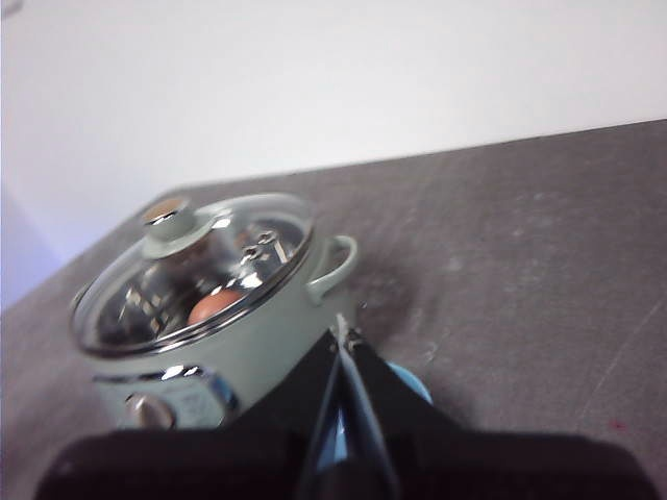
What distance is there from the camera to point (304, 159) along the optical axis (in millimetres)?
948

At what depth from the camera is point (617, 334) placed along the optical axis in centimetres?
39.1

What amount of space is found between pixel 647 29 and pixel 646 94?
8.7cm

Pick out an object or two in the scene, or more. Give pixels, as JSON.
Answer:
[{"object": "egg", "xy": [215, 305]}]

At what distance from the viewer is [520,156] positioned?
69.8 centimetres

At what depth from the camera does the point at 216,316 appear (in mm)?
339

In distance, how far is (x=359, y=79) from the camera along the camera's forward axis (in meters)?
0.81

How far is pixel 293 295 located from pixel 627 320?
0.28 metres

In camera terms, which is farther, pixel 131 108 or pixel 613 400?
pixel 131 108

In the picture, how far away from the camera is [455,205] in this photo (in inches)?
25.19

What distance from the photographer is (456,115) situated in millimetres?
778

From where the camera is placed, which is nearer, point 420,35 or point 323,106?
point 420,35

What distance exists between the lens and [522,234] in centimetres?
54.2

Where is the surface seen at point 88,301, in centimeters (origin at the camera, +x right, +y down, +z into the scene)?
(-23.8, 5.0, 44.3)

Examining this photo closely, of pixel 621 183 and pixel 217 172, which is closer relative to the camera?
pixel 621 183

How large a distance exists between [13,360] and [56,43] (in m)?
0.70

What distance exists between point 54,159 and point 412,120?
95.7 cm

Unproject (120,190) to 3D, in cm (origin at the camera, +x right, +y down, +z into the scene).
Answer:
(-56.3, -14.9, 120.0)
